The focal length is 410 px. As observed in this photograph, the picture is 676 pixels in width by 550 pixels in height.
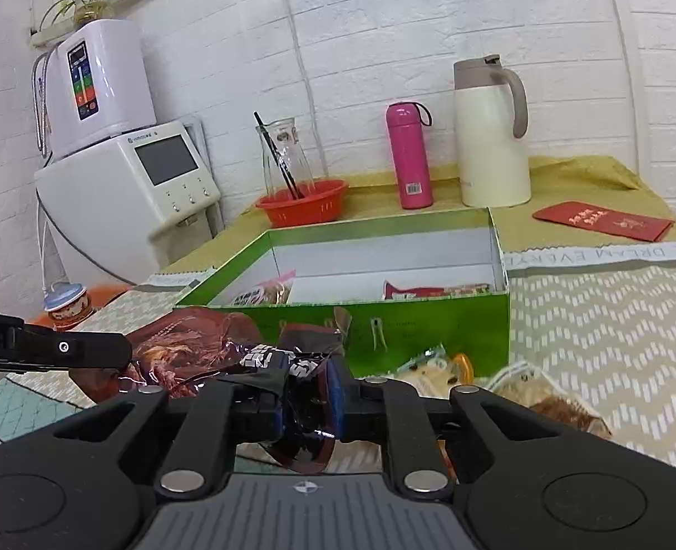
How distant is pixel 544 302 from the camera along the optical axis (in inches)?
14.13

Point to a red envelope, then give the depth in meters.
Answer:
(603, 223), 0.502 meters

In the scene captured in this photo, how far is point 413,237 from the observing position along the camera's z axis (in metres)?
0.47

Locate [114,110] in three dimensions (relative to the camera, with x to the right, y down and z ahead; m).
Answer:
(-0.478, -0.354, 0.754)

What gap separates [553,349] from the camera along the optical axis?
0.29m

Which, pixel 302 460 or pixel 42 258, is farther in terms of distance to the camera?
pixel 42 258

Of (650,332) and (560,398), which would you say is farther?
(650,332)

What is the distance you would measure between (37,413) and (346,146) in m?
0.74

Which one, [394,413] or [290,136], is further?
[290,136]

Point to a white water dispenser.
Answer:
[122,175]

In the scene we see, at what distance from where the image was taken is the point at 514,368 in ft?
0.86

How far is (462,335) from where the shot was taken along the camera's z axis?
27.8 cm

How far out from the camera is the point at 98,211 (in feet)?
2.74

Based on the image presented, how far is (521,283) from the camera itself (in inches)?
15.95

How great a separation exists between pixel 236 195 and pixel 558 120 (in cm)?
74.9

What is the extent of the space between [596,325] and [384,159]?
60.8 centimetres

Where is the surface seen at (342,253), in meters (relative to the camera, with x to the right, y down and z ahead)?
(0.006, -0.026, 0.508)

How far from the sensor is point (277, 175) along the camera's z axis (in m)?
0.79

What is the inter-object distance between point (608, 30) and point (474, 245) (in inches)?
22.62
